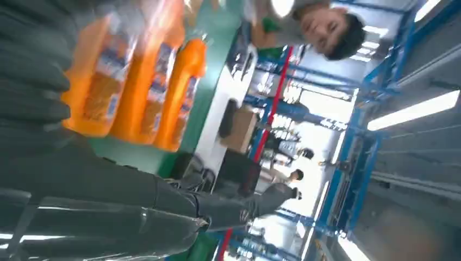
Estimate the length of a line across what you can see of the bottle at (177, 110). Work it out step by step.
Actual size ~ 26.6 cm
Edges: (166, 149), (198, 39)
Size in the image = sqrt((198 - 166)**2 + (149 - 39)**2) = 115 px
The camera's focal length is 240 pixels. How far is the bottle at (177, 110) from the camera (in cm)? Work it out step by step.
Depth = focal length * actual size / size in the image = 240 * 26.6 / 115 = 55.5 cm
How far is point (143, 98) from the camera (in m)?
0.39
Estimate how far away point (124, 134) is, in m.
0.39
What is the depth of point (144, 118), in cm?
39.8
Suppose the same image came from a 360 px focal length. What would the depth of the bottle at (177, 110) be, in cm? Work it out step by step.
Depth = focal length * actual size / size in the image = 360 * 26.6 / 115 = 83.3 cm
